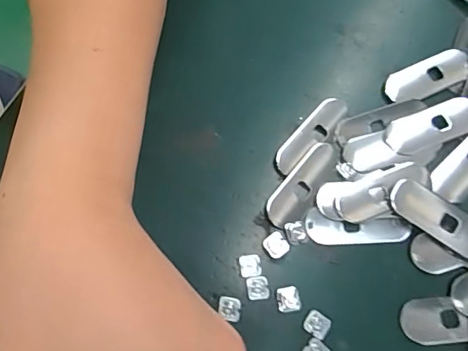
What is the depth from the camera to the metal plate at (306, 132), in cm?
23.5
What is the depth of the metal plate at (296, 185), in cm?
22.7
